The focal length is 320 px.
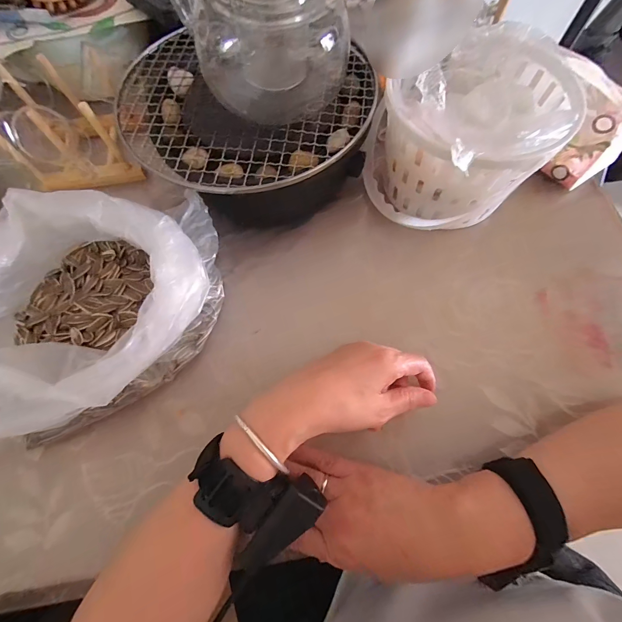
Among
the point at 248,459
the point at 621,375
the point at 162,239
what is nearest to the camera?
the point at 248,459

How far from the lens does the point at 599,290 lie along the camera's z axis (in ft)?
1.132

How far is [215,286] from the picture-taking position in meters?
0.343

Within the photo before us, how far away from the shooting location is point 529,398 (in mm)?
303

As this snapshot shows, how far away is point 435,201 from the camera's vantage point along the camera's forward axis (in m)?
0.338

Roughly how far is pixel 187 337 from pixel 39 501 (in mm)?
193

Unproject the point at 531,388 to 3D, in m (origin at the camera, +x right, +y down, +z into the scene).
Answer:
(0.215, 0.075, 0.307)

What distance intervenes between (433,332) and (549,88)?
0.922 feet

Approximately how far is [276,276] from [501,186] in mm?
249

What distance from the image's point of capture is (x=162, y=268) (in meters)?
0.266

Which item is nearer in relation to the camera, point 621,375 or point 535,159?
point 535,159

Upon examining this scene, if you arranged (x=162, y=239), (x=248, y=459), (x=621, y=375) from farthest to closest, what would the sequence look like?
(x=621, y=375) > (x=162, y=239) > (x=248, y=459)

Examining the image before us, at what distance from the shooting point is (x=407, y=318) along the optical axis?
341 millimetres

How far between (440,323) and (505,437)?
0.390 feet

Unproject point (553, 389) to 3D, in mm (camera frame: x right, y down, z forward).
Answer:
(236, 76, 307)

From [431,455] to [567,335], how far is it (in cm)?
19.5

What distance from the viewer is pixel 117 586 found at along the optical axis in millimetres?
238

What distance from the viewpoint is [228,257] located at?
1.227 ft

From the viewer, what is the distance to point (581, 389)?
306 mm

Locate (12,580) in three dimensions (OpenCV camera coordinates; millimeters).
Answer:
(-250, 225, 270)

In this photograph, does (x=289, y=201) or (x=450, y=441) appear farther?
(x=289, y=201)

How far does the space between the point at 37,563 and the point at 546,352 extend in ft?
1.660
